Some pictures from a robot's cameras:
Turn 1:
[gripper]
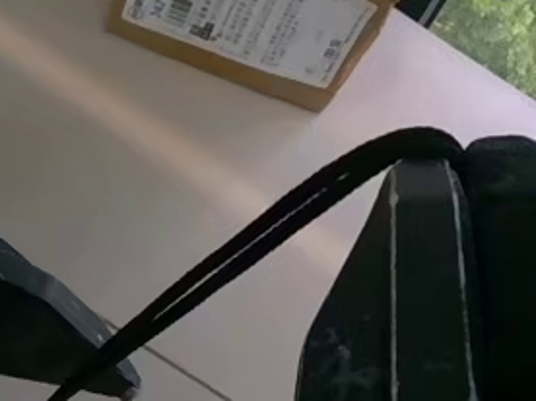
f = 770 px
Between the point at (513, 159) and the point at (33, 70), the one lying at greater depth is the point at (33, 70).
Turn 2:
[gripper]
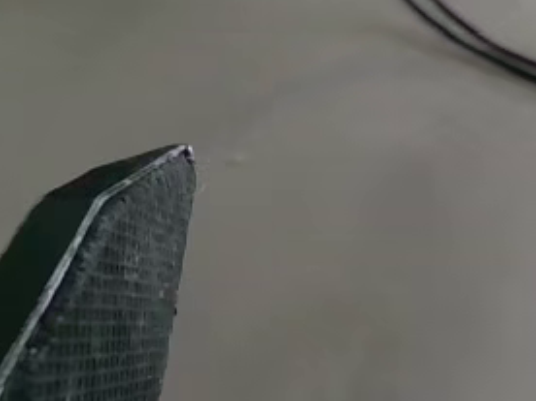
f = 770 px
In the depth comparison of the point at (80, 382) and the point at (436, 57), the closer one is the point at (80, 382).
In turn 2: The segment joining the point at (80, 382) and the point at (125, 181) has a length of 2.2 centimetres.
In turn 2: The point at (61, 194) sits 8.1 centimetres from the camera.
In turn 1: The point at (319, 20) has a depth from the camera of 41.0 centimetres.
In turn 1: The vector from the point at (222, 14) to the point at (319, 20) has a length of 5.2 centimetres.
